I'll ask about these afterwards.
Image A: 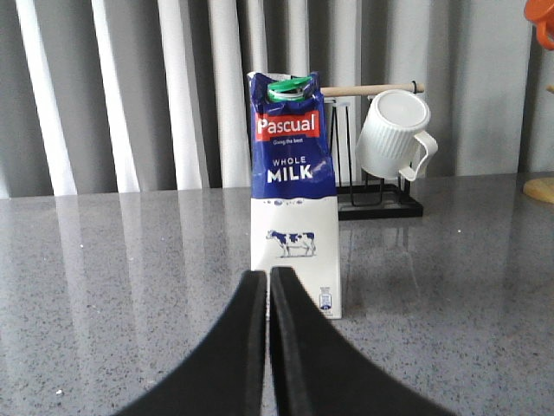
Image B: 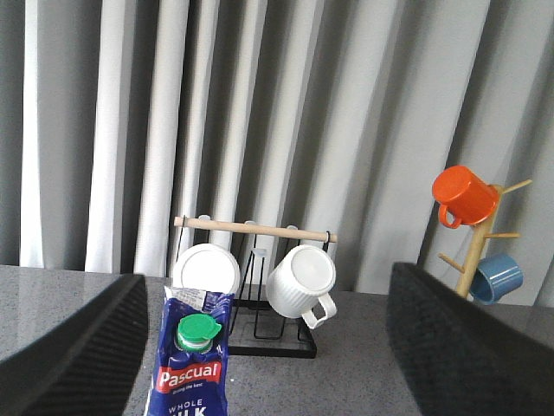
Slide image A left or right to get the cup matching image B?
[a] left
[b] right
[a]
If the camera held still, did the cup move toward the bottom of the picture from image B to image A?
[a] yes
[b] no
[b]
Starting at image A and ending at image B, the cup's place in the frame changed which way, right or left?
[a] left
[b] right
[a]
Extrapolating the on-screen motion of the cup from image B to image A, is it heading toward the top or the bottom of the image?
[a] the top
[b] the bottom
[a]
